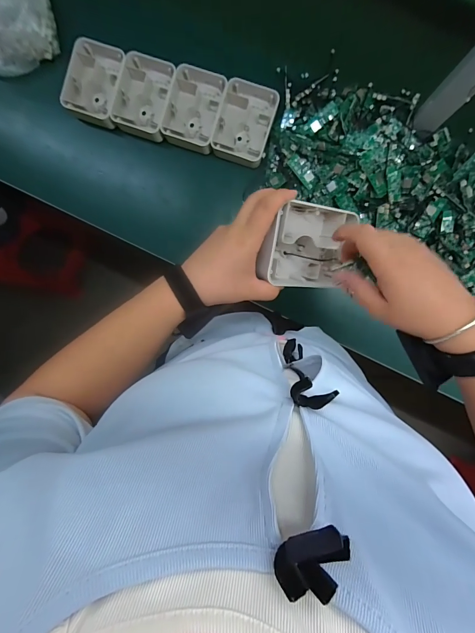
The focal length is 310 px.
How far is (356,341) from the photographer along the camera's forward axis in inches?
26.40

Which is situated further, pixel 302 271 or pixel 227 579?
pixel 302 271

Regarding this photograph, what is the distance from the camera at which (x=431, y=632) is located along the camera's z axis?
5.93 inches

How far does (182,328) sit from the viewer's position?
1.311 feet

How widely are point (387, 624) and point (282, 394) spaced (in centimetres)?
12.9

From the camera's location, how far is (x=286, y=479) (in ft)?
0.639

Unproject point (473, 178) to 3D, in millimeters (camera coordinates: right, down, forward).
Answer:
(409, -239, 539)

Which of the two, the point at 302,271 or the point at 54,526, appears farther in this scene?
the point at 302,271

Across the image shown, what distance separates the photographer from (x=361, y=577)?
0.159 metres

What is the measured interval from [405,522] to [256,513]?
88mm

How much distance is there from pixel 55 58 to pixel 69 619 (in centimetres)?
81.6

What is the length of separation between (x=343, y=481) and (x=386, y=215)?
48.5 cm

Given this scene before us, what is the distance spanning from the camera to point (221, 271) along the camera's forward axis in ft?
1.116

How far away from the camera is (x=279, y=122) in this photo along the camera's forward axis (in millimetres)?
583

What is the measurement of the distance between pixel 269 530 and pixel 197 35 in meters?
0.757

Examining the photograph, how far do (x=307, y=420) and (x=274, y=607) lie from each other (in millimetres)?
102

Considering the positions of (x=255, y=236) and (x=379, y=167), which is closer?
(x=255, y=236)

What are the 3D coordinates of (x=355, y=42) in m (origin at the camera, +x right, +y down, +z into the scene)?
(0.228, -0.528, 0.600)

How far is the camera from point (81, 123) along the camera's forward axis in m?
0.609

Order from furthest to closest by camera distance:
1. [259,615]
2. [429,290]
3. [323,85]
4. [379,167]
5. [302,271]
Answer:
[323,85] > [379,167] > [302,271] > [429,290] > [259,615]

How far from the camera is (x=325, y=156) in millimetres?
553

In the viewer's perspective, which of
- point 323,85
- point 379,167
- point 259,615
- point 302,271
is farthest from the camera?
point 323,85

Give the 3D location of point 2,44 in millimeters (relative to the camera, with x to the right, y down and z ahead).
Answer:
(-427, -494, 565)
